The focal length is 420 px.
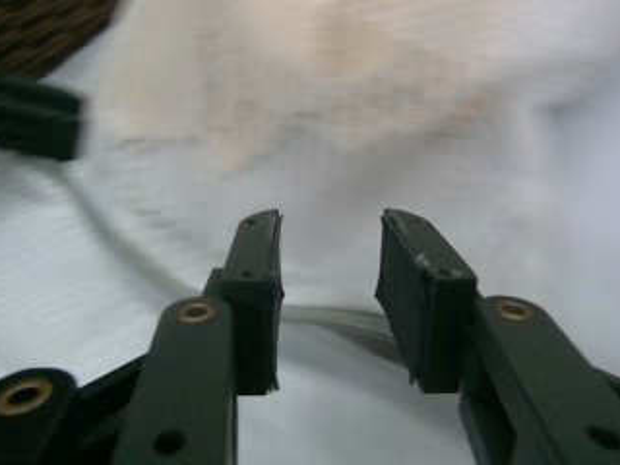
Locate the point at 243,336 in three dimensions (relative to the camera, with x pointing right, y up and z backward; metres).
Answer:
(-0.012, -0.019, -0.076)

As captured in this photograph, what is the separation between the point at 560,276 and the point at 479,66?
119 millimetres

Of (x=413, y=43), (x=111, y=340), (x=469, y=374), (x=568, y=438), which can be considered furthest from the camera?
(x=413, y=43)

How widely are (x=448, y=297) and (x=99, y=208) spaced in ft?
0.580

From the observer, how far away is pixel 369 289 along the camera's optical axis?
145 mm

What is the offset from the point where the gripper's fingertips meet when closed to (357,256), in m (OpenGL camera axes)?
(0.010, -0.003, -0.045)

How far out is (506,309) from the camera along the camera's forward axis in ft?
0.242

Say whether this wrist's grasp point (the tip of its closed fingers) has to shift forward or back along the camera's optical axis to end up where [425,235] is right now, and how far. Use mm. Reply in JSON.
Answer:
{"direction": "back", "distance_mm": 22}

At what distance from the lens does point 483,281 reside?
0.142 meters

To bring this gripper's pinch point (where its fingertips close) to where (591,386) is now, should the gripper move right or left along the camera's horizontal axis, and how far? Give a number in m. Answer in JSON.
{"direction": "right", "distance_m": 0.029}

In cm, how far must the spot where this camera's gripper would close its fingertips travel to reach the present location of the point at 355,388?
4.5

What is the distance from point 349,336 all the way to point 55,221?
152 mm

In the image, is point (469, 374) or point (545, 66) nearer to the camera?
point (469, 374)

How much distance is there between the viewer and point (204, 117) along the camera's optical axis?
226 millimetres

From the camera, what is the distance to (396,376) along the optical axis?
12.9 cm

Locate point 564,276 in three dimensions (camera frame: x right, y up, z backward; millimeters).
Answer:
(84, -14, -138)

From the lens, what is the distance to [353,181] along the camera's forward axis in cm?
17.9

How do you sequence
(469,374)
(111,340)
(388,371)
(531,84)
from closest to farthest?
(469,374)
(388,371)
(111,340)
(531,84)

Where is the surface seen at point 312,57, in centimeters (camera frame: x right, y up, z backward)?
(0.2, 10.0, -24.0)

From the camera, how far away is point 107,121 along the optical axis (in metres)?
0.241

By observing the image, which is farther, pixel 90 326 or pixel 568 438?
pixel 90 326

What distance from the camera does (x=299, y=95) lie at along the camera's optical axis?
0.725ft

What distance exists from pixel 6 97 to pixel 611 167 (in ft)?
0.882

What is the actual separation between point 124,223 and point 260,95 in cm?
9.8

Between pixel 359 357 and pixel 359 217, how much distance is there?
56 millimetres

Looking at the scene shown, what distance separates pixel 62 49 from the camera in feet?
0.965

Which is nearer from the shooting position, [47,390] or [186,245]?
[47,390]
